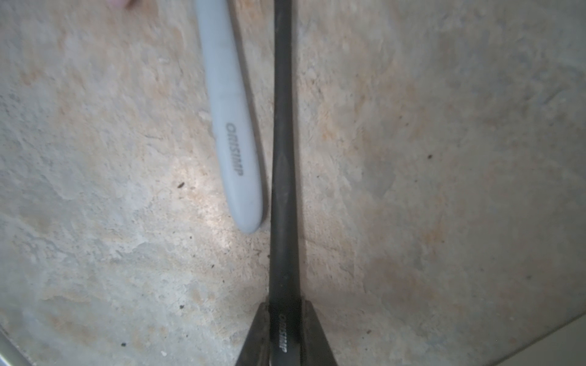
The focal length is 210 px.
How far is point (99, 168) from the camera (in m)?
0.089
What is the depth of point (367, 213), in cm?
9.1
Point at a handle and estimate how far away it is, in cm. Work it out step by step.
Location: (229, 104)
Edges: (211, 118), (249, 112)
Size in the image = √((249 − 211)² + (118 − 112)²) = 38 px
True size ≈ 1.5 cm
Distance = focal length × true size ÷ size in the image = 210 × 1.5 ÷ 38 = 8.3 cm
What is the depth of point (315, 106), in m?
0.084
